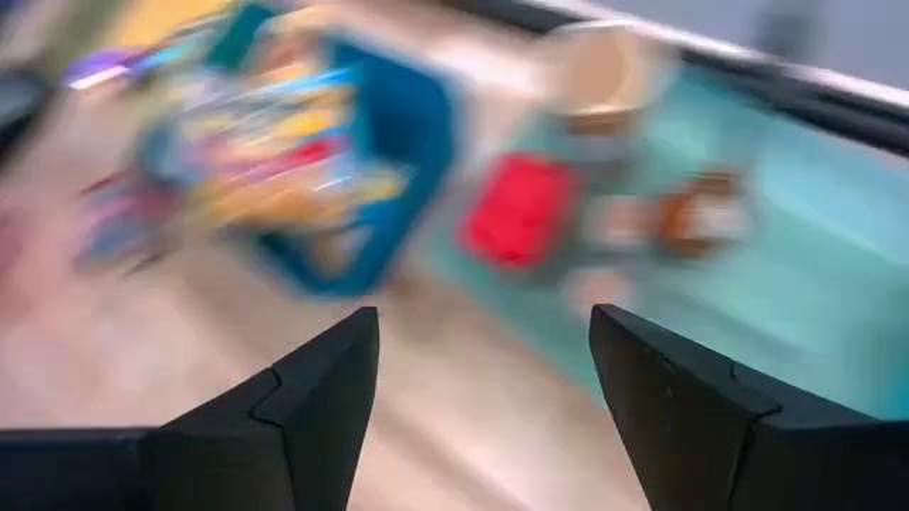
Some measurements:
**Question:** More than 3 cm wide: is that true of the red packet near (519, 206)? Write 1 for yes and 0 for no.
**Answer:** 1

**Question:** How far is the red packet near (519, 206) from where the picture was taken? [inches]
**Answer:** 10.4 in.

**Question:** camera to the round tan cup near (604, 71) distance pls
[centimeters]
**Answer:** 24.0 cm.

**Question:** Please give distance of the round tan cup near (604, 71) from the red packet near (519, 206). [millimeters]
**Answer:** 83 mm.

